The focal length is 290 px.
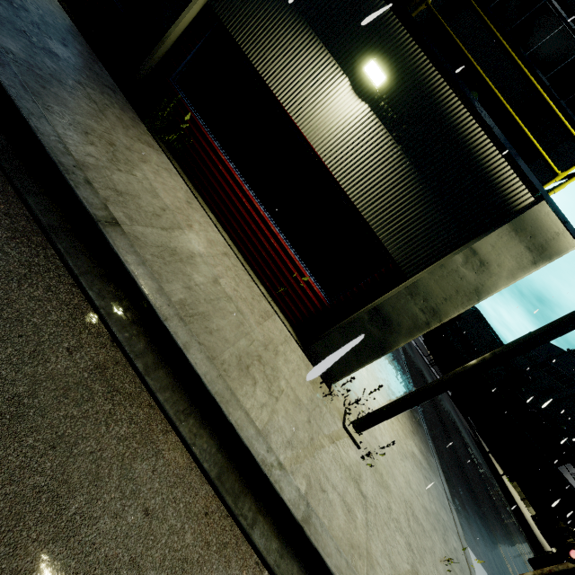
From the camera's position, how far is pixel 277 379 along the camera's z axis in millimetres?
4402

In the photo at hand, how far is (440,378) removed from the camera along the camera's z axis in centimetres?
499

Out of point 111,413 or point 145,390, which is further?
point 145,390

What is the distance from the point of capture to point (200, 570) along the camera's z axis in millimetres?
2299

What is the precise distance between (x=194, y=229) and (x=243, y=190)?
5.71 feet

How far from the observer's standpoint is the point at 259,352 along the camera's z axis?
14.6ft

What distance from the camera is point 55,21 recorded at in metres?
5.49

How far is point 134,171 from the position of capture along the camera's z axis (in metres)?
4.59

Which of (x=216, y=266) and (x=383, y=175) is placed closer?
(x=216, y=266)

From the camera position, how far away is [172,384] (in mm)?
3029

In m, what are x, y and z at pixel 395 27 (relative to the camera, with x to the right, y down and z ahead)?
(1.92, -4.62, 5.10)

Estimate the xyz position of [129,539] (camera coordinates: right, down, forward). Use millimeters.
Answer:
(-1126, 1799, 2053)

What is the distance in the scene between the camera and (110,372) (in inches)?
104

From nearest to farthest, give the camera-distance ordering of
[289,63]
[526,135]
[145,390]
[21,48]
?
[145,390] → [21,48] → [526,135] → [289,63]

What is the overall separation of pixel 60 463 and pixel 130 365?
38.1 inches

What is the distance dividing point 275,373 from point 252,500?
1.73 m

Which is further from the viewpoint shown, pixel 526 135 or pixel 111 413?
pixel 526 135

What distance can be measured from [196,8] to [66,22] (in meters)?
2.69

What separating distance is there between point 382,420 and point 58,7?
34.7 feet

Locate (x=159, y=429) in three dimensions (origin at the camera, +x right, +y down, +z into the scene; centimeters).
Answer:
(-121, 134, 271)

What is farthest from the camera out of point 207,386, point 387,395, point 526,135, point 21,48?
point 387,395

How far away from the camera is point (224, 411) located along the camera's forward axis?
3115 mm

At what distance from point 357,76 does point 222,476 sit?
663 cm
